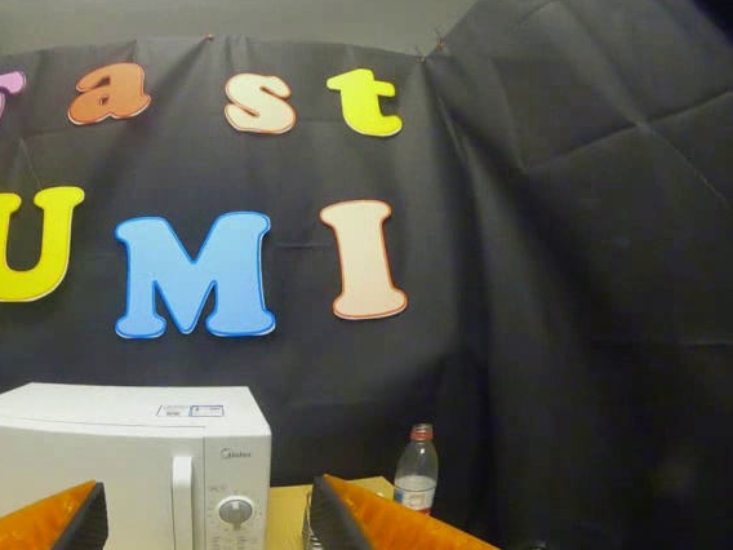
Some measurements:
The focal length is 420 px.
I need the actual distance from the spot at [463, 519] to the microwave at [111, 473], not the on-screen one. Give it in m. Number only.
0.737

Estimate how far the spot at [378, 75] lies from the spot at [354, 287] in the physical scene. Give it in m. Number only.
0.728

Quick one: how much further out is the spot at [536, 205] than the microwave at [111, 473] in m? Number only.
0.499

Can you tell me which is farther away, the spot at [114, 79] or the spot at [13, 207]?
spot at [114, 79]

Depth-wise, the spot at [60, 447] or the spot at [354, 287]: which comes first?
spot at [60, 447]

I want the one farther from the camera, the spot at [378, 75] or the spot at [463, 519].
spot at [378, 75]

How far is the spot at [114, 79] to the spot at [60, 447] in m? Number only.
1.009

